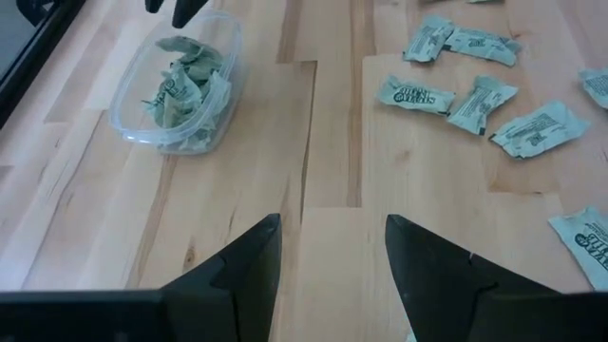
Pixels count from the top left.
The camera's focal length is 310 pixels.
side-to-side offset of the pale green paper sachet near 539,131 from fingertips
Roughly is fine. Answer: Right: 16 cm.
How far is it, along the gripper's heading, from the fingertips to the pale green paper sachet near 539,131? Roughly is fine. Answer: Roughly 12 cm.
